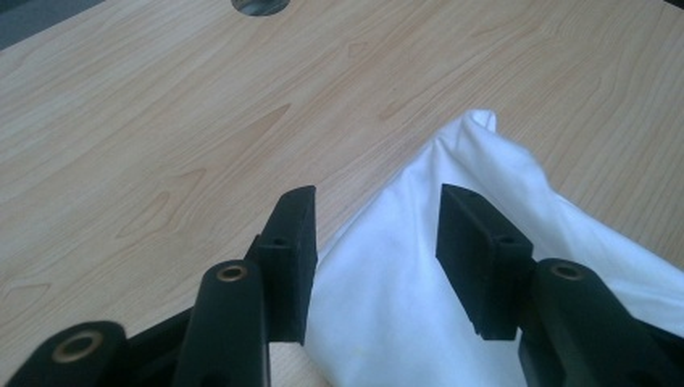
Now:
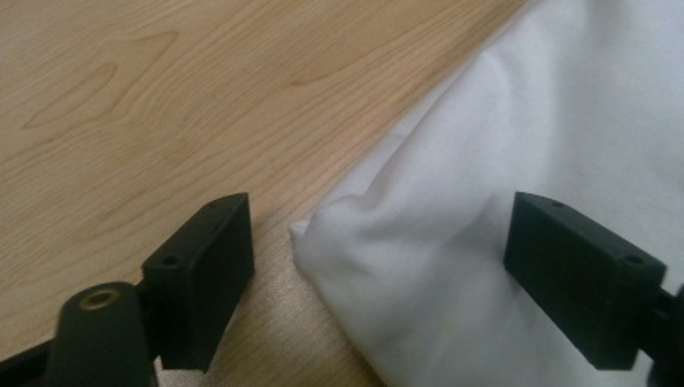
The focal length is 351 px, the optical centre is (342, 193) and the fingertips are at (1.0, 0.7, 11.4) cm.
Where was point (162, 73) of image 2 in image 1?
[197, 197]
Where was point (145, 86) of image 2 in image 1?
[188, 207]
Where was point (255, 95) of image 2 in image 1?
[254, 211]
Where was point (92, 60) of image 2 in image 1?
[154, 190]
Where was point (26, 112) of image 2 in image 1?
[117, 226]
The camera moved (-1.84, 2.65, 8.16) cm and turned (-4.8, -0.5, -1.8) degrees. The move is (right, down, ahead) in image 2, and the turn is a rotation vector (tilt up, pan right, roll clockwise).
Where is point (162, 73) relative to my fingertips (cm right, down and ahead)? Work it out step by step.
Same point in image 1: (197, 197)
Lens distortion: small
With the camera's turn undone = (197, 197) rotated by (4.8, 0.5, 1.8) degrees = (201, 163)
Parallax in y = 163 - 73 = 90 px
Pixels from centre = 163 - 193 = -30 px
Depth = (focal length * move down - pixels from centre * move ahead) / parallax = (351 * 2.65 - (-30) * 8.16) / 90 = (930.15 - (-244.8)) / 90 = 1174.95 / 90 = 13.1 cm
Right of the camera = (x - centre x) * depth / focal length = (162 - 342) * 13.1 / 351 = -6.7 cm
Down from the camera = (y - centre y) * depth / focal length = (73 - 193) * 13.1 / 351 = -4.5 cm
Offset = (right, down, depth) - fingertips = (-6.7, -4.5, 13.1) - (1.0, 0.7, 11.4) = (-7.7, -5.2, 1.7) cm
Would closing now pinch that exact spot? no
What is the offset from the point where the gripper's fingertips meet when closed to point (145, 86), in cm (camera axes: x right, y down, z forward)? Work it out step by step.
Same point in image 1: (188, 207)
Lens distortion: small
With the camera's turn undone = (188, 207) rotated by (4.8, 0.5, 1.8) degrees = (192, 173)
Parallax in y = 173 - 86 = 87 px
Pixels from centre = 173 - 193 = -20 px
Depth = (focal length * move down - pixels from centre * move ahead) / parallax = (351 * 2.65 - (-20) * 8.16) / 87 = (930.15 - (-163.2)) / 87 = 1093.35 / 87 = 12.6 cm
Right of the camera = (x - centre x) * depth / focal length = (145 - 342) * 12.6 / 351 = -7.1 cm
Down from the camera = (y - centre y) * depth / focal length = (86 - 193) * 12.6 / 351 = -3.8 cm
Offset = (right, down, depth) - fingertips = (-7.1, -3.8, 12.6) - (1.0, 0.7, 11.4) = (-8.1, -4.5, 1.2) cm
Would closing now pinch that exact spot? no
